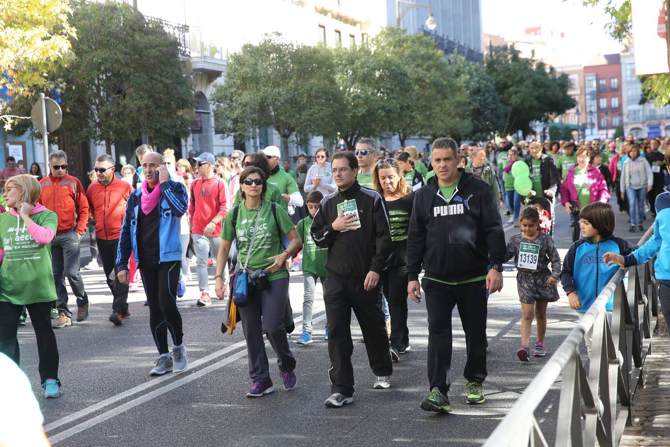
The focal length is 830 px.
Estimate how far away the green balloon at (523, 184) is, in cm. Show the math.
Endpoints: (523, 175), (523, 196)
Physical span ~ 33.0 cm
Span in the image = 196 - 175 = 21 px
Depth = focal length * physical span / span in the image = 830 * 33.0 / 21 = 1304.3 cm
